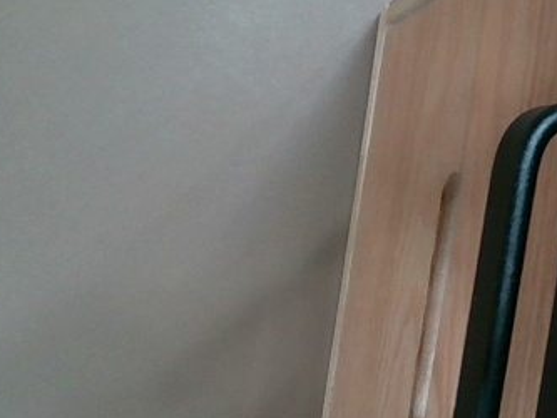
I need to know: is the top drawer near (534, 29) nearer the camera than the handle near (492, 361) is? no
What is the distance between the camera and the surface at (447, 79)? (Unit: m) 0.288
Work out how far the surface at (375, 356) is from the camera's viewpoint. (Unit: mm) 335
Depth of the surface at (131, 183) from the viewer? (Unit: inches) 15.5
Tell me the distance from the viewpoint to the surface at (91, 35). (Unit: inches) 15.2
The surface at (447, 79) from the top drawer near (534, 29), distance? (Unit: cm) 7.1
